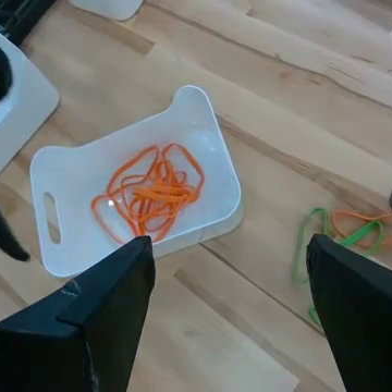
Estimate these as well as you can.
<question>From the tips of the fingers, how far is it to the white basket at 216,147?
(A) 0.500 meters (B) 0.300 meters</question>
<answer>B</answer>
